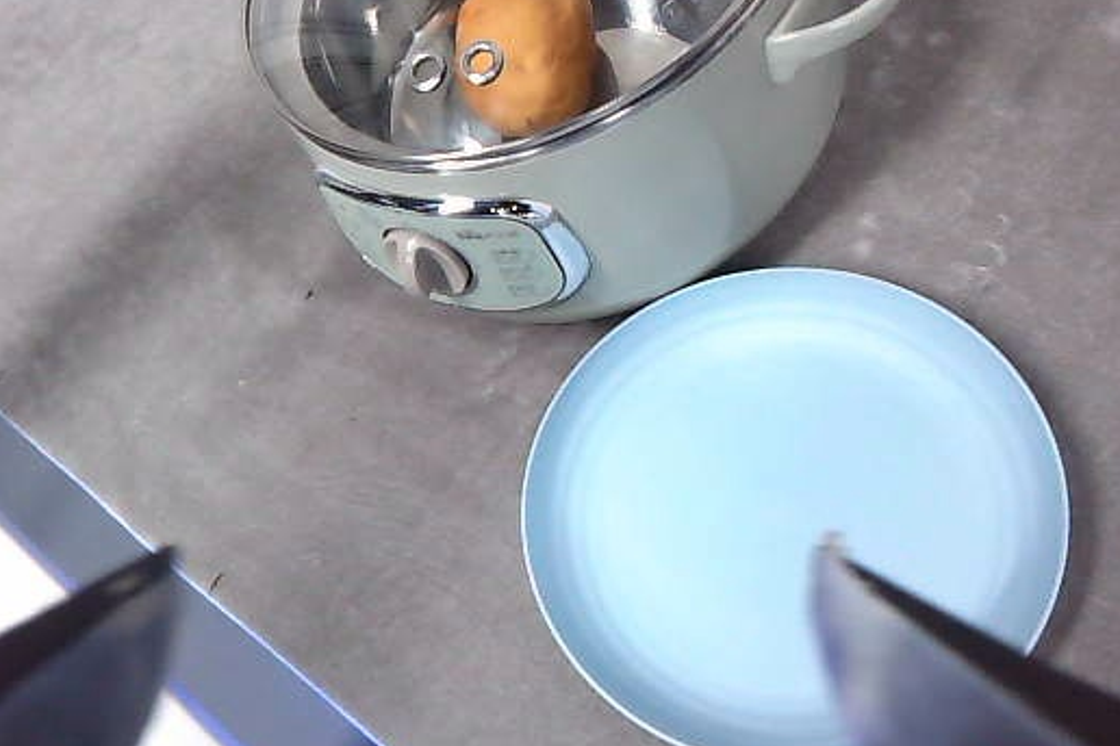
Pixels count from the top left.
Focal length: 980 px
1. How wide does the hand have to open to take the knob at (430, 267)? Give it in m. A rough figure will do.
0.04
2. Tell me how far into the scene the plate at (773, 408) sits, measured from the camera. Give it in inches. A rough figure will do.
16
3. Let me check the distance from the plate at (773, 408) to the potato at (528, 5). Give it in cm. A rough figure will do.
20
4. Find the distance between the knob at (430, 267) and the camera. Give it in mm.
401
